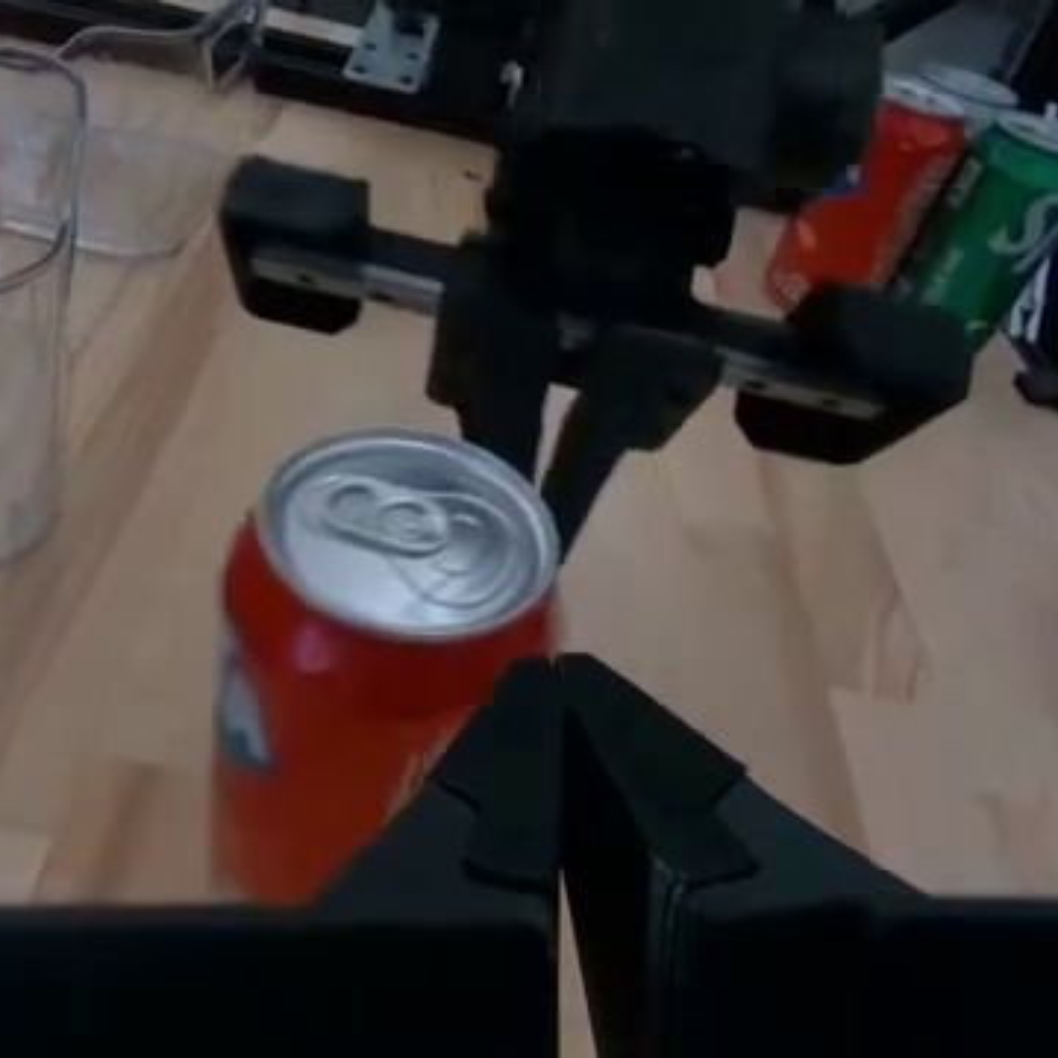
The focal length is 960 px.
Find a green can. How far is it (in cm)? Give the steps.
Pixel: (1006, 216)
Edges: (950, 190), (1050, 251)
Apparent size = sqrt((1050 - 950)^2 + (251 - 190)^2) = 117 px
True size: about 6.2 cm
Depth = focal length * true size / apparent size = 960 * 6.2 / 117 = 50.9 cm
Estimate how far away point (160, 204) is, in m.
0.494
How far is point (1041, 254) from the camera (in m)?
0.504
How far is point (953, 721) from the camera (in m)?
0.339
